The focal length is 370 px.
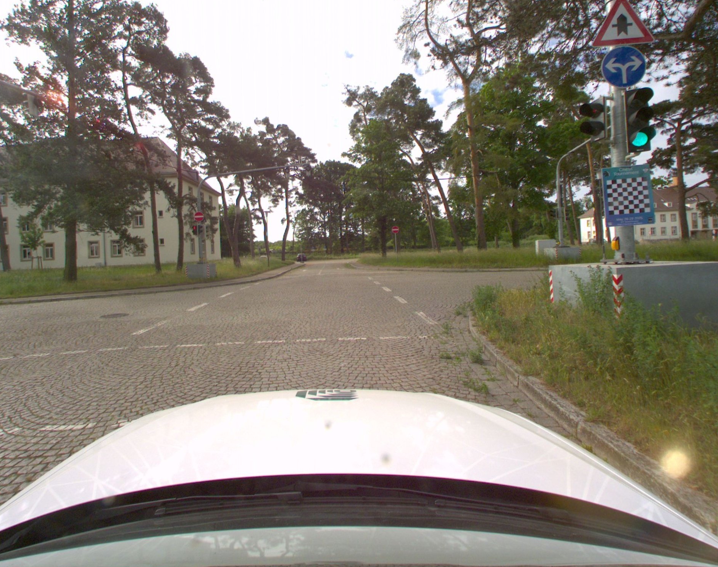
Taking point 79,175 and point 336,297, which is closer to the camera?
point 336,297

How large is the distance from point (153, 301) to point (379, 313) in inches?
347

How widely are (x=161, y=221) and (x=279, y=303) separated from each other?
132ft

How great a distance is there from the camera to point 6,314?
11131mm

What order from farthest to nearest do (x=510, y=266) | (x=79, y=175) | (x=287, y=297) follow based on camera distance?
(x=510, y=266) > (x=79, y=175) > (x=287, y=297)

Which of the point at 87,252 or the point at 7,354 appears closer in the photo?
the point at 7,354

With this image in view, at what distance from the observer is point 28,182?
1803 centimetres

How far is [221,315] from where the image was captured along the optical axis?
9414 millimetres

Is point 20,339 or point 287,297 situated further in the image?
point 287,297

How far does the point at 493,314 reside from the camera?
5894mm

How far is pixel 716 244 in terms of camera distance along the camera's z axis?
2272 centimetres

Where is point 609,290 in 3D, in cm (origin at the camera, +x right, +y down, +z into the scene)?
(270, 5, 438)

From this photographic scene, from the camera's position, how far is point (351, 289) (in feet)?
46.5

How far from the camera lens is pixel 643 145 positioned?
17.6ft

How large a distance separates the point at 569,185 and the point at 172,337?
75.3 meters

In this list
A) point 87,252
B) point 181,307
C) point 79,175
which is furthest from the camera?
point 87,252

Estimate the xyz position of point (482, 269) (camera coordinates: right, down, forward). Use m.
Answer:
(7.49, -0.95, 23.81)

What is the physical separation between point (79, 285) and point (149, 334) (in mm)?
14528

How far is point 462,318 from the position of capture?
8157mm

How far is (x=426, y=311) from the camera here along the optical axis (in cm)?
905

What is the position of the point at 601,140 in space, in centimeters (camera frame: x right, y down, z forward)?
(352, -208, 566)

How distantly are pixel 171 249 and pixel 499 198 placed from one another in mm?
37481

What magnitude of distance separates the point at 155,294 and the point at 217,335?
37.2 ft
